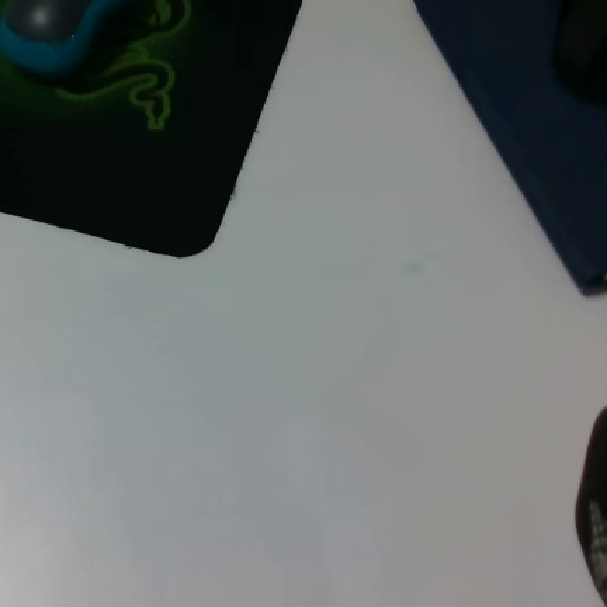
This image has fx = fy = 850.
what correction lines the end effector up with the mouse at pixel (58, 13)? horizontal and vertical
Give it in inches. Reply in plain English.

The sideways and vertical offset from the gripper's axis to the mouse at pixel (58, 13) is 2.8 in to the left and 1.0 in up.

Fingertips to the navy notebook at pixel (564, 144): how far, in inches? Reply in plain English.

Straight-line range from the fingertips to the navy notebook at pixel (564, 144): 14.1 in.

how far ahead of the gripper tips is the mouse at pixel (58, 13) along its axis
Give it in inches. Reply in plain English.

The mouse at pixel (58, 13) lies ahead of the gripper tips, along the gripper axis, by 14.4 in.

